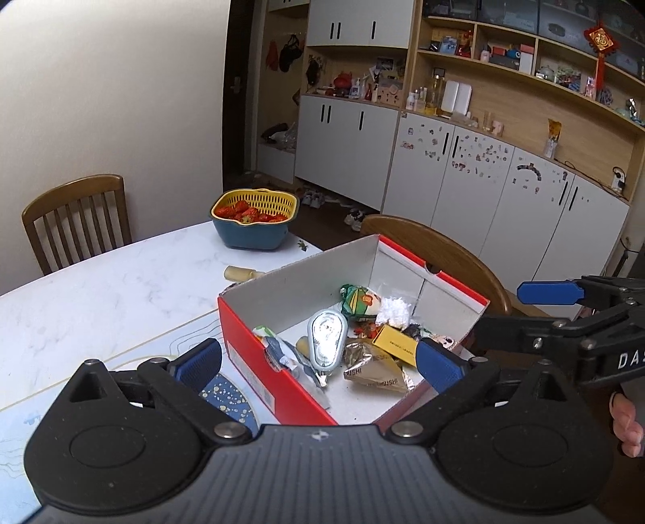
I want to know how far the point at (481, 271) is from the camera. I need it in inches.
The point at (481, 271) sits about 23.3 inches away.
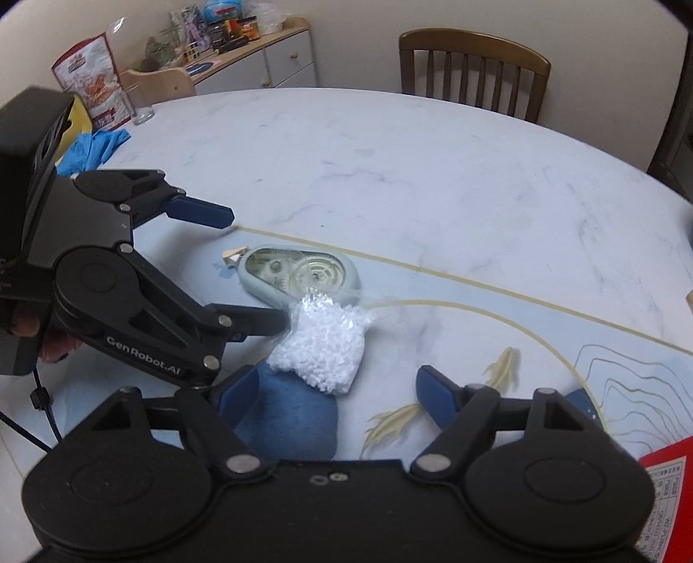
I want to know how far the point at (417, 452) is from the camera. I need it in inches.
The point at (417, 452) sits about 5.9 inches away.
